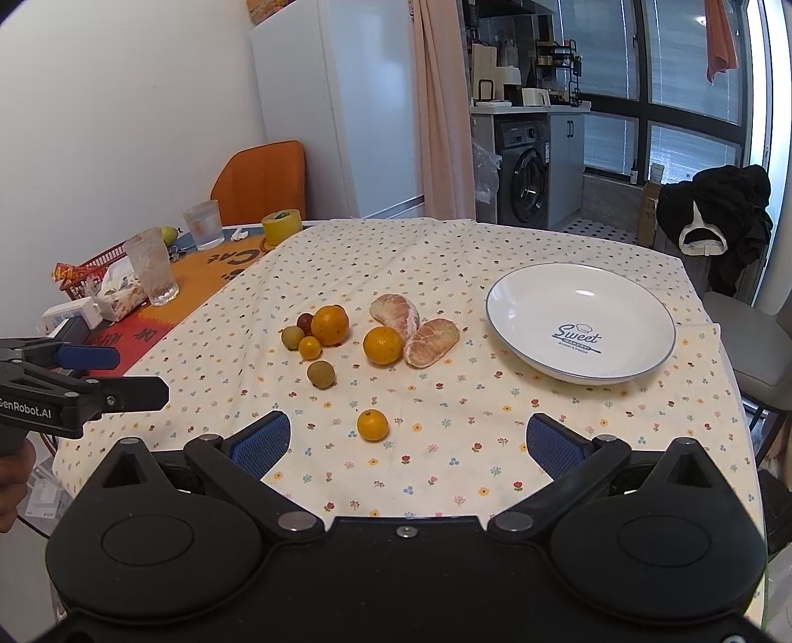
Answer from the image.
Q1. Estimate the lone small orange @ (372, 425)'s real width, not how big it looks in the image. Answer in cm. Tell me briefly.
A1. Edge to edge, the lone small orange @ (372, 425) spans 2.6 cm.

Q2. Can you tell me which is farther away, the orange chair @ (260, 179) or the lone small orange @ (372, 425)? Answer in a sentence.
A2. Out of the orange chair @ (260, 179) and the lone small orange @ (372, 425), the one further from the camera is the orange chair.

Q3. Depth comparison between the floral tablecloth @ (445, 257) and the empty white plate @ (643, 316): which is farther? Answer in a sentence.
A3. Of the floral tablecloth @ (445, 257) and the empty white plate @ (643, 316), the camera is farther from the floral tablecloth.

